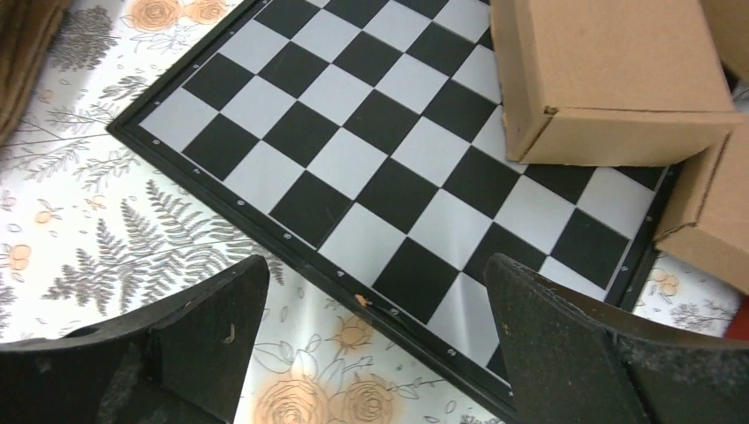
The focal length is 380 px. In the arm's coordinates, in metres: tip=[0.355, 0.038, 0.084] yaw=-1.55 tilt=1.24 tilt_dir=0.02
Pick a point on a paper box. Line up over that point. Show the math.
Paper box: at (722, 21)
Where the gripper would land: (378, 290)
Gap right in the picture: about 0.221 m
Gap up in the picture: about 0.166 m
Picture right, in the arm's axes = (cos(yaw), sin(yaw)) = (cos(-1.55), sin(-1.55)) = (0.021, -1.000)
Picture up, in the arm's axes = (-sin(yaw), cos(yaw)) = (1.000, 0.021)
Move = gap right * picture right + gap up * picture up = 0.221 * (0.021, -1.000) + 0.166 * (1.000, 0.021) = (0.171, -0.218) m
New position = tip + move = (0.355, 0.038) + (0.171, -0.218) = (0.526, -0.180) m
Distance to move = sqrt(0.171^2 + (-0.218)^2) = 0.277 m
Already lined up (within 0.02 m)? 0.277 >= 0.02, so no
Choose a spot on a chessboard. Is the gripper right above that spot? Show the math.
Chessboard: at (321, 119)
Where the gripper would land: (378, 290)
Gap right in the picture: about -0.036 m
Gap up in the picture: about 0.107 m
Picture right, in the arm's axes = (cos(yaw), sin(yaw)) = (cos(-1.55), sin(-1.55)) = (0.021, -1.000)
Picture up, in the arm's axes = (-sin(yaw), cos(yaw)) = (1.000, 0.021)
Move = gap right * picture right + gap up * picture up = -0.036 * (0.021, -1.000) + 0.107 * (1.000, 0.021) = (0.106, 0.038) m
New position = tip + move = (0.355, 0.038) + (0.106, 0.038) = (0.461, 0.076) m
Distance to move = sqrt(0.106^2 + 0.038^2) = 0.113 m
Lined up (within 0.02 m)? 0.113 >= 0.02, so no
